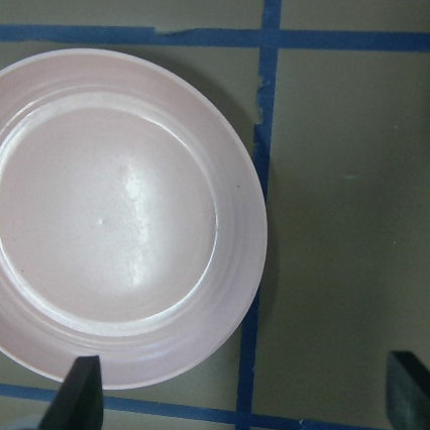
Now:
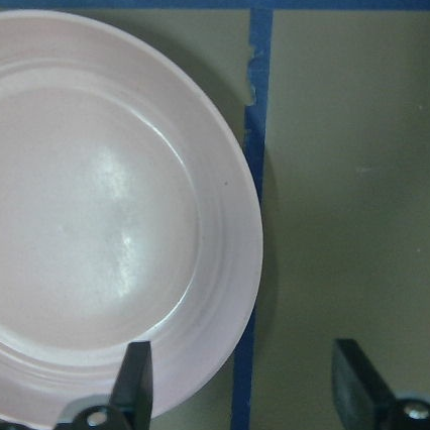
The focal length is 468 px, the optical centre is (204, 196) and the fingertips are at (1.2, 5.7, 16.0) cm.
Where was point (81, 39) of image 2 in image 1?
[122, 70]
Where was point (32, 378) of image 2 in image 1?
[72, 345]
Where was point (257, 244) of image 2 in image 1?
[263, 236]
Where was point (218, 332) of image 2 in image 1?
[229, 307]
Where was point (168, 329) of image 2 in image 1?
[187, 306]
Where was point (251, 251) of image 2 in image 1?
[258, 242]
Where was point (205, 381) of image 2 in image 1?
[216, 348]
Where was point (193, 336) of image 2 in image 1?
[208, 311]
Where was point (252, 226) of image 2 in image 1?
[259, 222]
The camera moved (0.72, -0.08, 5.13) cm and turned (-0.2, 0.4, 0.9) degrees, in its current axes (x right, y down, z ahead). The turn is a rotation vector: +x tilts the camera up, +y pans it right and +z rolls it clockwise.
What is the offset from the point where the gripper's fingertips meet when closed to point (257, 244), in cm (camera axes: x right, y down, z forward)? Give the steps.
In image 1: (263, 236)
Lens distortion: small
Corrected for the turn = (263, 236) rotated by (0.2, -0.4, -0.9) degrees = (260, 233)
Disparity in y = 233 - 244 = -11 px
Pixels from centre = 233 - 196 = 37 px
Depth = (focal length · move down - pixels from centre · move ahead) / disparity = (468 · (-0.08) - 37 · 5.13) / (-11) = (-37.44 - 189.81) / (-11) = -227.25 / (-11) = 20.7 cm
Right of the camera = (x - centre x) · depth / focal length = (257 - 204) · 20.7 / 468 = 2.3 cm
Down from the camera = (y - centre y) · depth / focal length = (244 - 196) · 20.7 / 468 = 2.1 cm
Offset = (right, down, depth) - fingertips = (2.3, 2.1, 20.7) - (1.2, 5.7, 16.0) = (1.1, -3.6, 4.7) cm
Between the fingers? no
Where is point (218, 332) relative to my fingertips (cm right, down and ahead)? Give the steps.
In image 1: (229, 307)
Lens distortion: small
Corrected for the turn = (229, 307) rotated by (0.2, -0.4, -0.9) degrees = (227, 305)
Disparity in y = 305 - 332 = -27 px
Pixels from centre = 305 - 196 = 109 px
Depth = (focal length · move down - pixels from centre · move ahead) / disparity = (468 · (-0.08) - 109 · 5.13) / (-27) = (-37.44 - 559.17) / (-27) = -596.61 / (-27) = 22.1 cm
Right of the camera = (x - centre x) · depth / focal length = (218 - 204) · 22.1 / 468 = 0.7 cm
Down from the camera = (y - centre y) · depth / focal length = (332 - 196) · 22.1 / 468 = 6.4 cm
Offset = (right, down, depth) - fingertips = (0.7, 6.4, 22.1) - (1.2, 5.7, 16.0) = (-0.5, 0.7, 6.1) cm
Between the fingers? no
